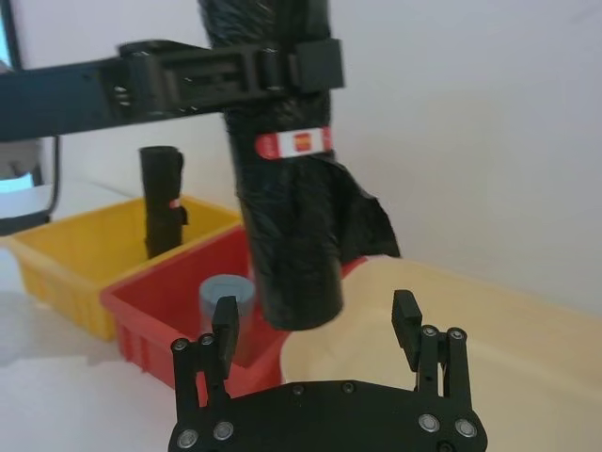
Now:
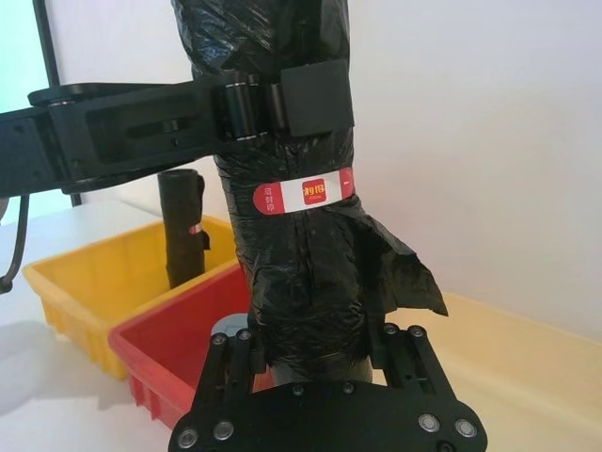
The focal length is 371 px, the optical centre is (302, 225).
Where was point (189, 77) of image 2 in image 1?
hidden
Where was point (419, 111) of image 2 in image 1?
[385, 98]
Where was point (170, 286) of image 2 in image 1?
[149, 259]
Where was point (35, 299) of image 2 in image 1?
[12, 270]
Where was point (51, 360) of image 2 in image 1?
[34, 324]
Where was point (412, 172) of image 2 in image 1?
[378, 154]
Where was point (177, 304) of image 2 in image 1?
[162, 269]
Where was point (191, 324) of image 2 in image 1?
[174, 289]
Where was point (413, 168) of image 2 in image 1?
[379, 150]
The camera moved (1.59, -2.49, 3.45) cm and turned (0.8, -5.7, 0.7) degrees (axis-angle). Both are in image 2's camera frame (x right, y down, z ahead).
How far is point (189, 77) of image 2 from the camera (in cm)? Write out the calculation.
Match in image 1: hidden, so can't triangulate
Depth ≈ 58.9 cm
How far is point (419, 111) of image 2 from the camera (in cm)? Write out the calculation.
Match in image 1: (385, 98)
Lens distortion: small
With the camera's turn undone = (385, 98) rotated by (-0.8, 5.7, -0.7) degrees = (423, 99)
Shift in y = 99 - 111 = -12 px
Pixels from centre = 99 - 225 = -126 px
Depth = (focal length * move down - pixels from centre * move ahead) / shift = (371 * (-2.49) - (-126) * 3.45) / (-12) = (-923.79 - (-434.7)) / (-12) = -489.09 / (-12) = 40.8 cm
